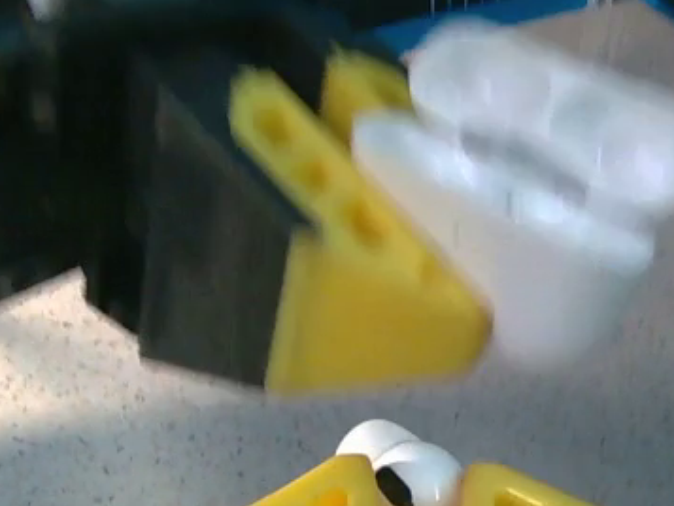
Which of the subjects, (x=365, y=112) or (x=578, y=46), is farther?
(x=578, y=46)

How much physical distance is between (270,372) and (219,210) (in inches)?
1.18

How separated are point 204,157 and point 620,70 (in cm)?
57.7

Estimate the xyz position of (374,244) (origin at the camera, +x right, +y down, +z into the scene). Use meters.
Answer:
(0.007, -0.002, 0.129)

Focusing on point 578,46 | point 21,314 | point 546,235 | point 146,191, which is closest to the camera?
point 546,235

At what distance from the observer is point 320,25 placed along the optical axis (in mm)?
165

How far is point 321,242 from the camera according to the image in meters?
0.118

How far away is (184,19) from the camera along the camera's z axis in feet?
0.480

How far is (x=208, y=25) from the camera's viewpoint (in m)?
0.152

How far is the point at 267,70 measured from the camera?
16.7 cm

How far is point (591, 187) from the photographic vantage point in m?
0.130

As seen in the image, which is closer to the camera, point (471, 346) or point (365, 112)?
point (471, 346)

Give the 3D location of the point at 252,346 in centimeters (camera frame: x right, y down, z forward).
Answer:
(-1.5, 1.6, 13.3)

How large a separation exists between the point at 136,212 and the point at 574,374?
316 millimetres

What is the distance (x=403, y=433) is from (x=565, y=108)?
0.071 m

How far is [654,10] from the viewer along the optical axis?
68.7 centimetres

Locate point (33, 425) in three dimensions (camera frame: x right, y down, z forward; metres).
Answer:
(-0.161, 0.092, 0.415)

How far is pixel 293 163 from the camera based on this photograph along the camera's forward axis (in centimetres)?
13.0

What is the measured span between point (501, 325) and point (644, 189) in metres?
0.035

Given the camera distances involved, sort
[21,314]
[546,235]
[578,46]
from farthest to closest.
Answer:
1. [578,46]
2. [21,314]
3. [546,235]

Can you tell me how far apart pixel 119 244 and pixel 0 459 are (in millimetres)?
297

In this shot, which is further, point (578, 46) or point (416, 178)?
point (578, 46)

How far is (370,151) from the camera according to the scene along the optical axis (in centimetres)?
13.4
